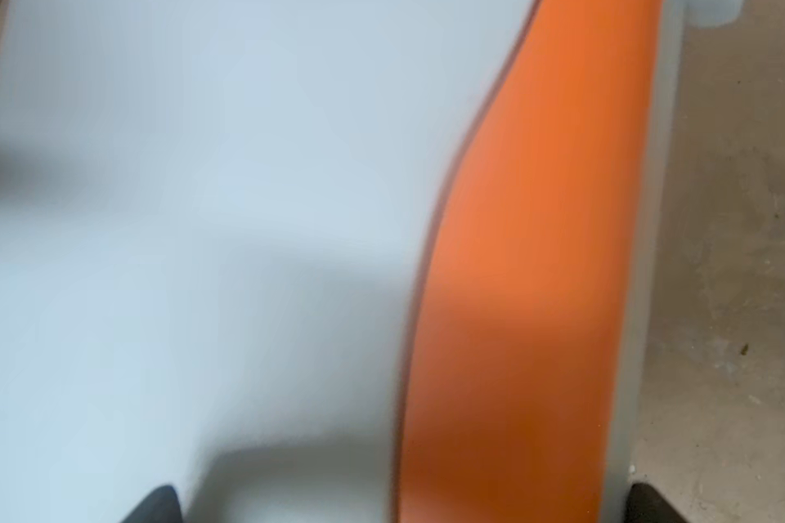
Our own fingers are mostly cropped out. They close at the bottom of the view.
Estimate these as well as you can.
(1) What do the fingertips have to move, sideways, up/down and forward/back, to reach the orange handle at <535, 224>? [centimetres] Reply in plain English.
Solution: 1.9 cm to the right, 5.0 cm up and 0.8 cm forward, relative to the hand.
